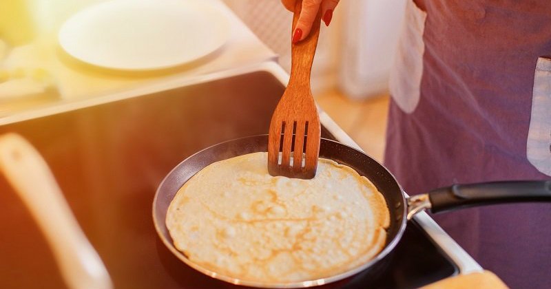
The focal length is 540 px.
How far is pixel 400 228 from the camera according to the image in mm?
619

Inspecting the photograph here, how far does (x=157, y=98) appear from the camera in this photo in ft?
3.22

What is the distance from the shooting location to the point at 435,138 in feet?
3.91

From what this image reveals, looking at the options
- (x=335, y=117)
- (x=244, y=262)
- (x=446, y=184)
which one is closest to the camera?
(x=244, y=262)

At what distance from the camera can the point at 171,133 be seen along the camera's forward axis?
0.90m

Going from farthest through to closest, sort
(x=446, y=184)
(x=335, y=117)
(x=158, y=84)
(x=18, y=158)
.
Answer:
(x=335, y=117) → (x=446, y=184) → (x=158, y=84) → (x=18, y=158)

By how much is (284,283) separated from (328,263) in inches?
2.5

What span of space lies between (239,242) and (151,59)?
0.54 m

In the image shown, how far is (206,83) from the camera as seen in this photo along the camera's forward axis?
1019 millimetres

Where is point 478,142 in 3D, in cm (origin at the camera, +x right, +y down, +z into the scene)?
(40, 0, 106)

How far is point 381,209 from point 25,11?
0.85 metres

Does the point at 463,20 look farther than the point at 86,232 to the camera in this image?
Yes

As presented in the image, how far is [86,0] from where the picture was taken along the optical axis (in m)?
1.27

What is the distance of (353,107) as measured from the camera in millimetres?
2652

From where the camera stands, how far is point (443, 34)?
105 cm

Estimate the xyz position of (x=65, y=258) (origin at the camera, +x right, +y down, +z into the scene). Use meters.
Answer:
(-0.26, 0.14, 0.66)

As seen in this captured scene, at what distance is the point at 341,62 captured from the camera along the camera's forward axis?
8.79 feet

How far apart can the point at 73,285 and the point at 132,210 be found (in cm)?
14

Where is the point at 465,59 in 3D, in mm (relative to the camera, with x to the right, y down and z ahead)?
(358, -160, 1010)

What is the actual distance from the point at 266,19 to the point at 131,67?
1385mm

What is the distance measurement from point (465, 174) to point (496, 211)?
103 millimetres

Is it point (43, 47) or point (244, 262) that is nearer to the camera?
point (244, 262)

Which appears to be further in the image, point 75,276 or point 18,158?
point 18,158
